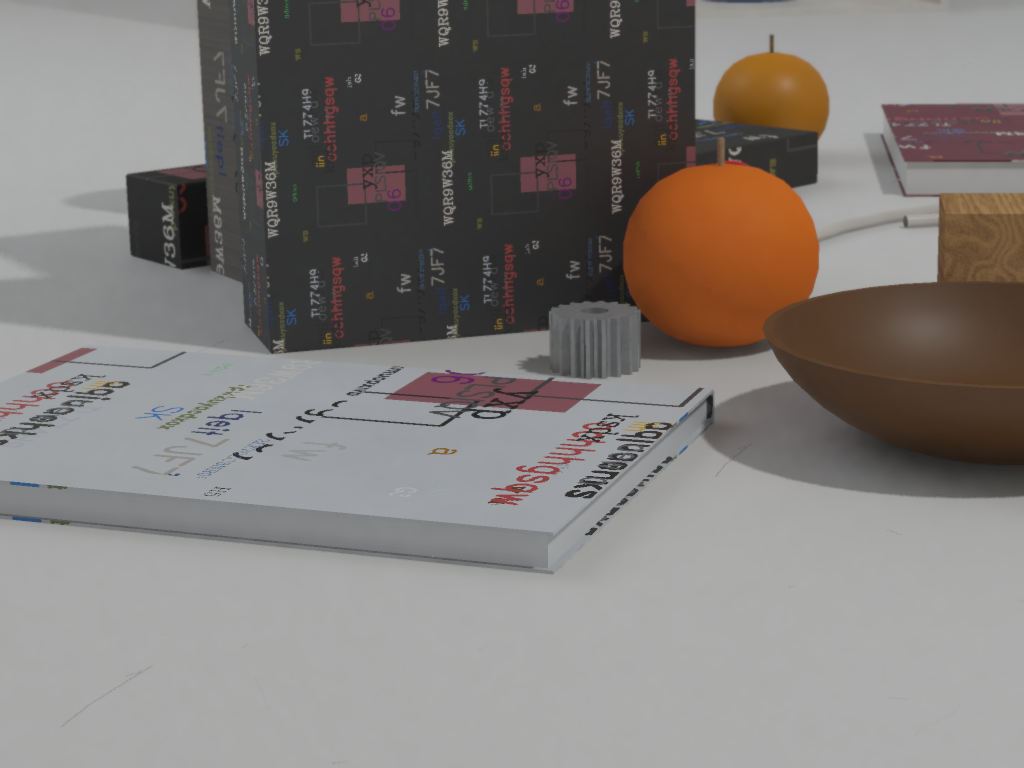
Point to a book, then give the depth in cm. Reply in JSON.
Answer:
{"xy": [336, 453], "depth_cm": 67.3}

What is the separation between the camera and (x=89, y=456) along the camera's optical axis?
675 millimetres

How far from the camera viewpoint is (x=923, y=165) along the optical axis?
1152 mm

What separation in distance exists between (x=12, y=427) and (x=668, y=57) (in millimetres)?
299

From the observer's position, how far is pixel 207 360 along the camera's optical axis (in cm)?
79.1

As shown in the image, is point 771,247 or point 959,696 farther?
point 771,247

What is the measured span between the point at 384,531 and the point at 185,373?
18.1 centimetres

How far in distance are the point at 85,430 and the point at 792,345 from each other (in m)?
0.226

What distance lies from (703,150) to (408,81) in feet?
1.076

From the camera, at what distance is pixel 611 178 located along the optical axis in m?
0.870

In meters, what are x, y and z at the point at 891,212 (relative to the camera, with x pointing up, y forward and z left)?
(0.081, 1.083, -0.180)

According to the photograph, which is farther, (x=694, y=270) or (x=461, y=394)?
(x=694, y=270)

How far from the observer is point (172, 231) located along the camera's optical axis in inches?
39.68

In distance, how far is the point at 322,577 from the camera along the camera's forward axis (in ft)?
1.969

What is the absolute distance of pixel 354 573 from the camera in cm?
60.3

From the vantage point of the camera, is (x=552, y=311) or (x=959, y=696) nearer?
(x=959, y=696)

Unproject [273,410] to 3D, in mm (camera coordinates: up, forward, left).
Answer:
(-8, 723, 76)

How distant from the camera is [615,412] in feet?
2.337
